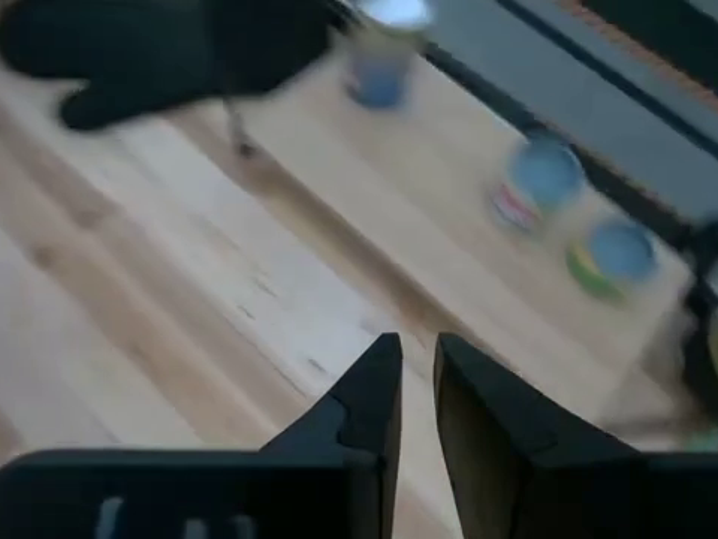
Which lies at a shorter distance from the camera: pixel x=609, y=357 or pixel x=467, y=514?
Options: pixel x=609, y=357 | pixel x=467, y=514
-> pixel x=467, y=514
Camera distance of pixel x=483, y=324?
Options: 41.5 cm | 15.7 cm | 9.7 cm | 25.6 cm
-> 41.5 cm
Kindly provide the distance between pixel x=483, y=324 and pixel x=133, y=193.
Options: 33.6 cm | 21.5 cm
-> 33.6 cm
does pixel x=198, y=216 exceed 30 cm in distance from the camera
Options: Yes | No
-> Yes
